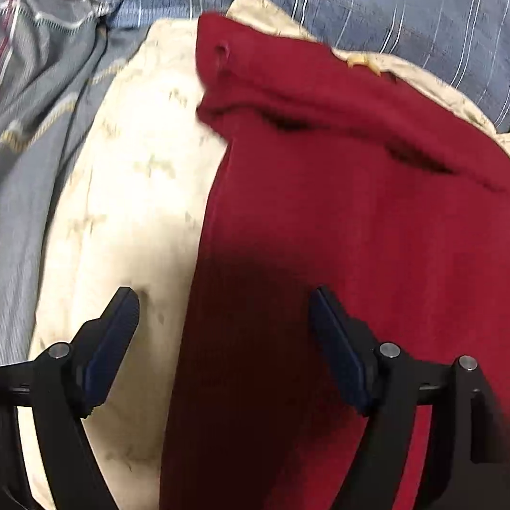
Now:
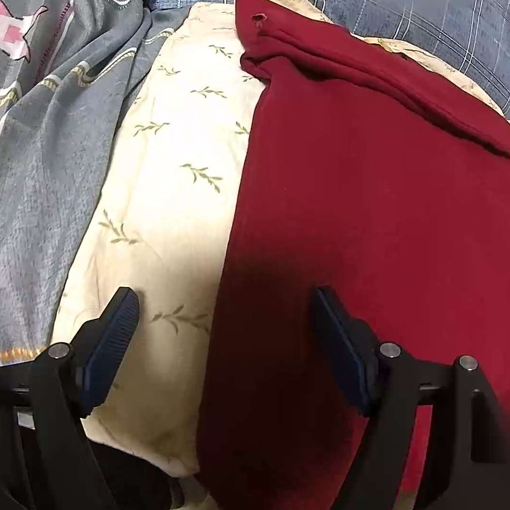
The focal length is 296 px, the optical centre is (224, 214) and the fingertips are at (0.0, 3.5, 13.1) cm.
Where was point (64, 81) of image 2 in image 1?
out of view
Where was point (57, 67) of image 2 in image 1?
out of view
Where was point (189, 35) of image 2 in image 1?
[142, 68]
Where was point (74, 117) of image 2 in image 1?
[5, 199]
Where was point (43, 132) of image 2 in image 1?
out of view
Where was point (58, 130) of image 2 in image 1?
out of view
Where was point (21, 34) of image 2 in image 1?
out of view
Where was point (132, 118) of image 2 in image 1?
[66, 206]
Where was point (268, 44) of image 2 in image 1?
[229, 89]
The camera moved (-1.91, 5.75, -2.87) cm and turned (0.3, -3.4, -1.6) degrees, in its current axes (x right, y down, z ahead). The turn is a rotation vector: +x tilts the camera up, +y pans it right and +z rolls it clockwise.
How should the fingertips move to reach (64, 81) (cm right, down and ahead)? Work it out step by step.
Same point in image 1: out of view, so can't triangulate
Depth ≈ 18.1 cm
Right of the camera ≈ -11.9 cm
Down from the camera ≈ -9.9 cm
From the fingertips = (right, down, depth) − fingertips = (-11.9, -9.9, 18.1) − (0.0, 3.5, 13.1) = (-11.9, -13.4, 5.0) cm
If I closed now, would that point be between the fingertips? no
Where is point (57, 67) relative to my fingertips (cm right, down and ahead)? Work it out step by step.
Same point in image 1: out of view, so can't triangulate
Depth ≈ 21.8 cm
Right of the camera ≈ -15.6 cm
Down from the camera ≈ -13.7 cm
From the fingertips = (right, down, depth) − fingertips = (-15.6, -13.7, 21.8) − (0.0, 3.5, 13.1) = (-15.6, -17.2, 8.7) cm
If I closed now, would that point be between the fingertips? no
